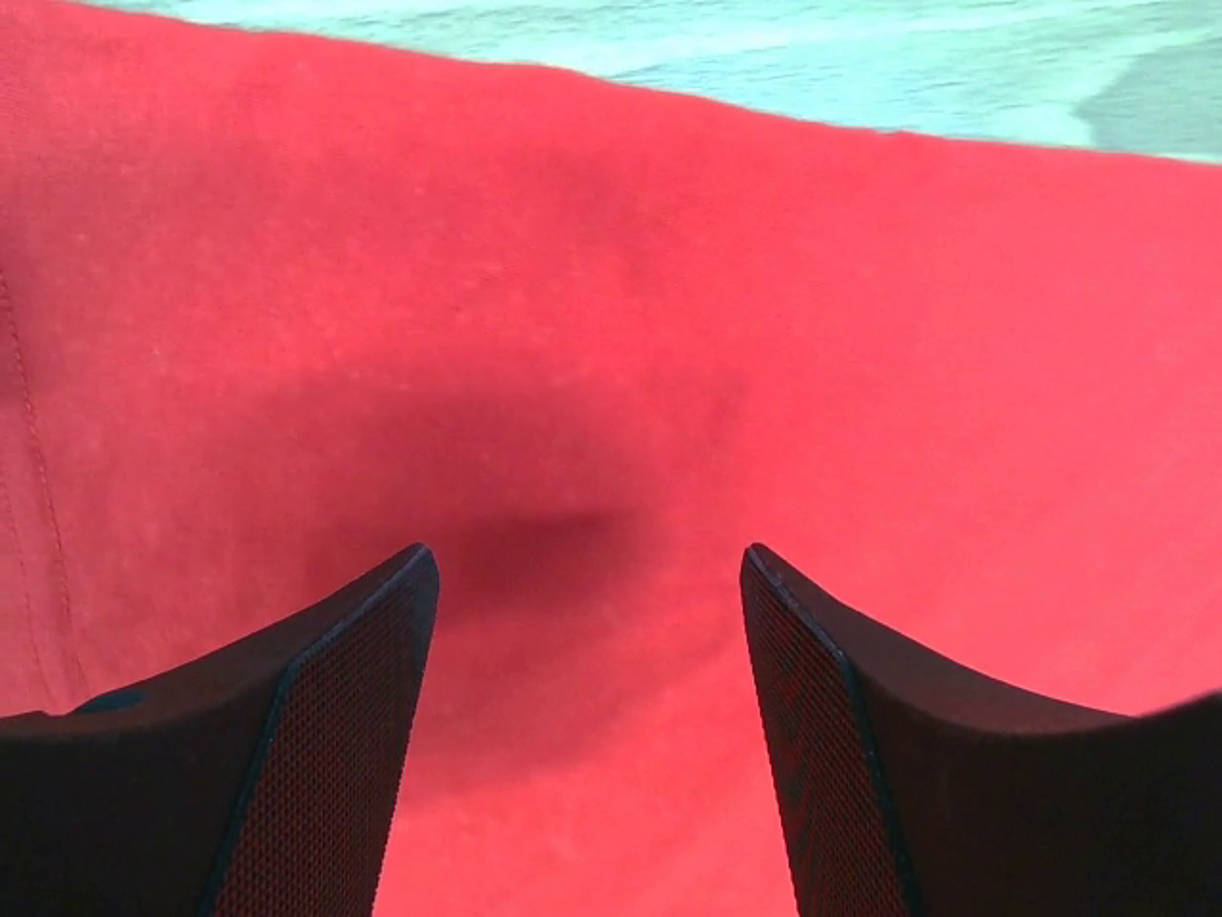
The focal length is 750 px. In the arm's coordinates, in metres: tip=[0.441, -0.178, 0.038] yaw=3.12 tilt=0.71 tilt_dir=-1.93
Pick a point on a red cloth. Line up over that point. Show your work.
Red cloth: pixel (346, 304)
Where the gripper would land: (560, 529)
Offset right in the picture ≈ -0.042 m
Offset up in the picture ≈ 0.051 m
Picture right, in the arm's axes = (cos(yaw), sin(yaw)) = (cos(3.12), sin(3.12)) = (-1.000, 0.022)
Picture up, in the arm's axes = (-sin(yaw), cos(yaw)) = (-0.022, -1.000)
Move = offset right * picture right + offset up * picture up = -0.042 * (-1.000, 0.022) + 0.051 * (-0.022, -1.000) = (0.041, -0.052) m
Target = tip + move = (0.441, -0.178) + (0.041, -0.052) = (0.482, -0.230) m
Distance to move = sqrt(0.041^2 + (-0.052)^2) = 0.066 m
Lined up before the move (within 0.02 m)? 0.066 >= 0.02, so no
